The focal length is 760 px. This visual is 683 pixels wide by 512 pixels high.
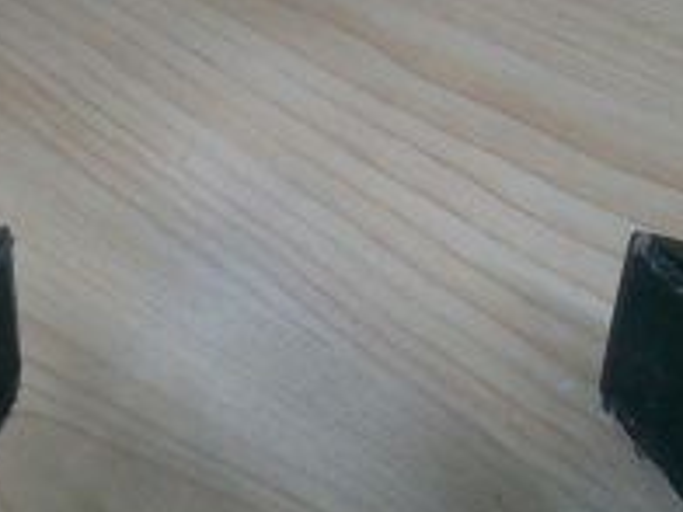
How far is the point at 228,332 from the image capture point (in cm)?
12.6

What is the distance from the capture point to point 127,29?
169 mm

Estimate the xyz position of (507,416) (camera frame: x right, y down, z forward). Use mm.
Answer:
(25, 25, 123)

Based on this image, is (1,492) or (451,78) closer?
(1,492)

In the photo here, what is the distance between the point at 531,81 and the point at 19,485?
129 millimetres

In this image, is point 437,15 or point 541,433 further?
point 437,15

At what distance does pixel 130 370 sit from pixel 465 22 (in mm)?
112

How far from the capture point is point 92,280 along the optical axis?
0.13 meters

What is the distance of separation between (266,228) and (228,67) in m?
0.04

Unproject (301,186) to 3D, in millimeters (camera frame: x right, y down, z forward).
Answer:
(-8, -13, 146)

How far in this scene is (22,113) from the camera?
0.496 feet

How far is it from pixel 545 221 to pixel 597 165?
19 millimetres

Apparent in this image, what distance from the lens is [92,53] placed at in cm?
16.3

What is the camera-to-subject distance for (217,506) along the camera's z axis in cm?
10.9

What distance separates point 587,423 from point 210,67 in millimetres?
103

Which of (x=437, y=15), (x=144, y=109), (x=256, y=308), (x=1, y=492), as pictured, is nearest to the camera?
(x=1, y=492)

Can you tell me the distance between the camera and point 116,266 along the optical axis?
132 millimetres

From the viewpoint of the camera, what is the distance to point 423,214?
145 millimetres

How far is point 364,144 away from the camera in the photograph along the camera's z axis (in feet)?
0.51

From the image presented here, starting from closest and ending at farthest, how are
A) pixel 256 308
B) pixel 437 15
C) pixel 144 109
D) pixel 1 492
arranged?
pixel 1 492 < pixel 256 308 < pixel 144 109 < pixel 437 15

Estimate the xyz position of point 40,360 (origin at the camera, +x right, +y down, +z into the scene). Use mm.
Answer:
(-50, 17, 120)

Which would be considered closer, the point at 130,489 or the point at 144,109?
the point at 130,489
